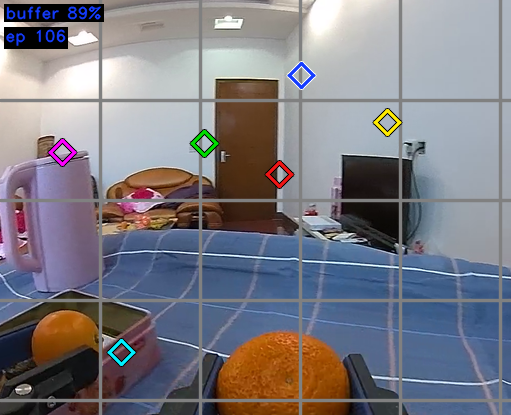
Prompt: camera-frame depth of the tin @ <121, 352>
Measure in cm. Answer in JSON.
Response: {"estimate_cm": 22}

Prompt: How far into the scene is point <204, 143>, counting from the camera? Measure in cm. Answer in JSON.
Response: {"estimate_cm": 431}

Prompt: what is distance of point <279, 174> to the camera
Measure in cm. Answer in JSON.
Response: {"estimate_cm": 457}

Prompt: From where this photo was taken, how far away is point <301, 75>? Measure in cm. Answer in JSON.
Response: {"estimate_cm": 357}

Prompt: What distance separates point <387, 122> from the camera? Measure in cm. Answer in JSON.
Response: {"estimate_cm": 186}

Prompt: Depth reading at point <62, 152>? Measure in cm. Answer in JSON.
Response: {"estimate_cm": 394}

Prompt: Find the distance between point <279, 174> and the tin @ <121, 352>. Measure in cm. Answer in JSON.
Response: {"estimate_cm": 441}

